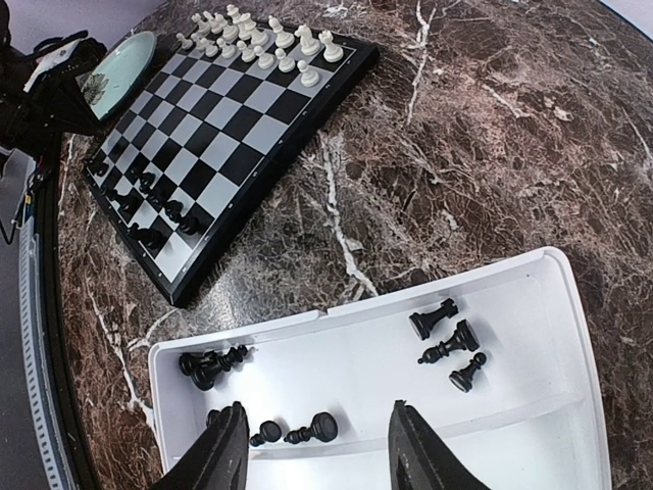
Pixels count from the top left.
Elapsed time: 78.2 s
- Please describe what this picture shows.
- The picture shows a chessboard with black and white pieces on a brown marbled surface, beside a white tray holding several black chess pieces, with black gripper fingers at the bottom edge.
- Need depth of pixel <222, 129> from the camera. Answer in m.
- 0.302 meters
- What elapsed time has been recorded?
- The recorded elapsed time is 78.2 s.
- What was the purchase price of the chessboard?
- The price of the chessboard cannot be determined from the photo.
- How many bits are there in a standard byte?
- Eight bits.
